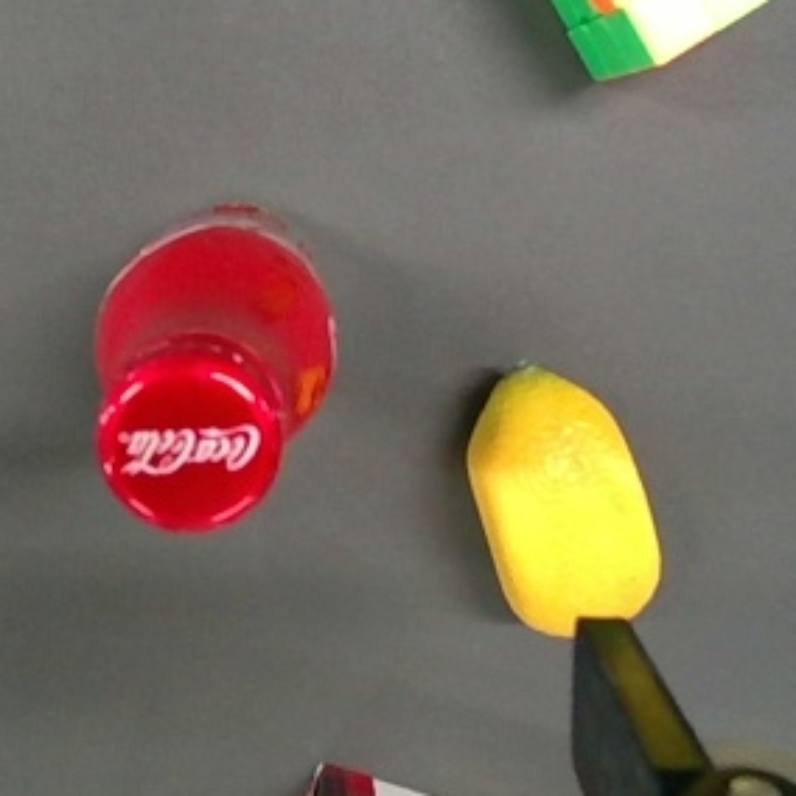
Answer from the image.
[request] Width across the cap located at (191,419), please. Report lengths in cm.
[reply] ~2.6 cm.
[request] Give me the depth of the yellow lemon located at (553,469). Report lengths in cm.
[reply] ~30.3 cm.
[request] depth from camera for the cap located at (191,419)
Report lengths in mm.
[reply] ~155 mm.
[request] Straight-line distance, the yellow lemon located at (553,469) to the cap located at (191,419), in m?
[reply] ~0.174 m.
